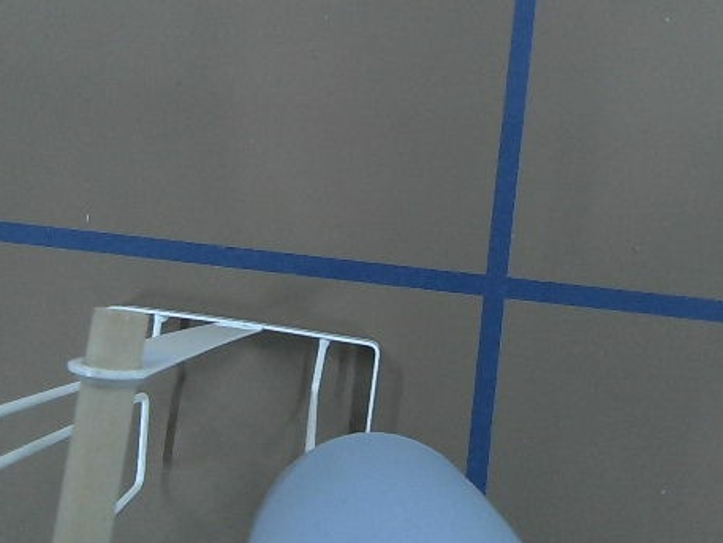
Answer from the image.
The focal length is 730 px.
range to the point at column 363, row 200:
350 millimeters
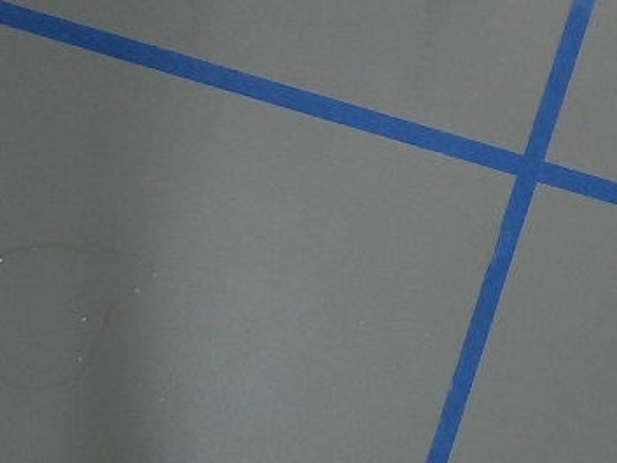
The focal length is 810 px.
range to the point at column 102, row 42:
355 millimeters
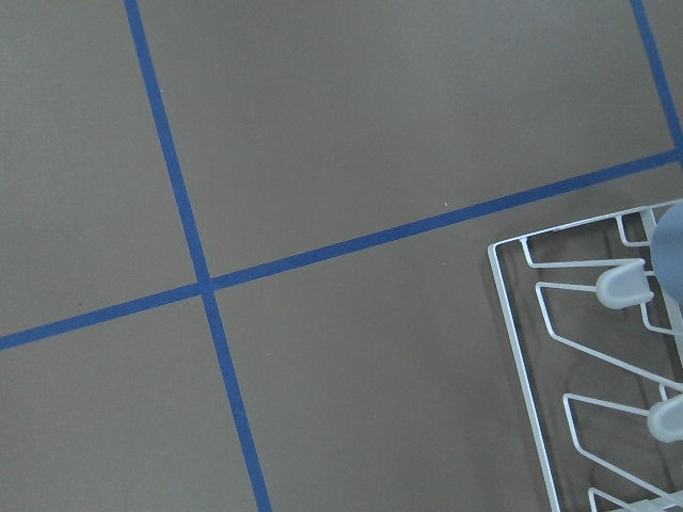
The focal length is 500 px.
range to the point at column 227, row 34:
398 millimeters
